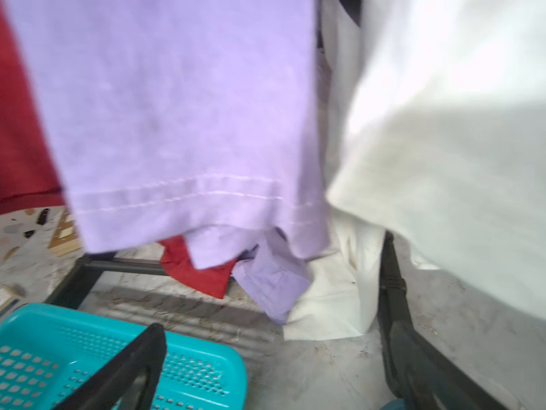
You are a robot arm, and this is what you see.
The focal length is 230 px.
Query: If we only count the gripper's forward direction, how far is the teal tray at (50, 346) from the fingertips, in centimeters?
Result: 14.4 cm
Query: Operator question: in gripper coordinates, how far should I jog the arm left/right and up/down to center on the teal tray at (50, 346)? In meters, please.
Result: Left by 0.331 m, down by 0.231 m
